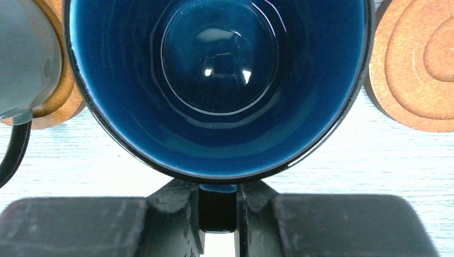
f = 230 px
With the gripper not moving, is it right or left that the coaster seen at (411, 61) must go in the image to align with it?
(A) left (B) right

A

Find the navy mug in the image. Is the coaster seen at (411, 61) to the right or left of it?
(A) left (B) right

B

